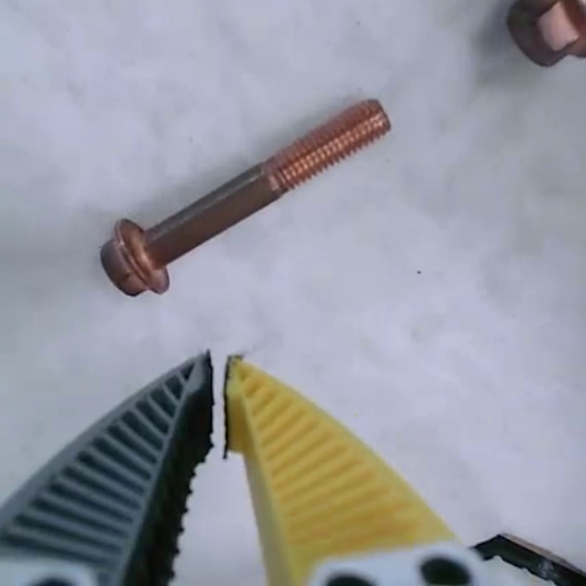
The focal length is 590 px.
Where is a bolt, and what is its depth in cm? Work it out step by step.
Location: (137, 255)
Endpoints: (107, 272), (355, 151)
Size in the image = √((355 − 107)² + (272 − 151)²) = 276 px
Real size ≈ 6.9 cm
Distance = focal length × real size ÷ size in the image = 590 × 6.9 ÷ 276 = 14.8 cm
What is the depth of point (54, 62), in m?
0.141
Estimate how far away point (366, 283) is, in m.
0.170
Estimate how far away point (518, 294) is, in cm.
17.3
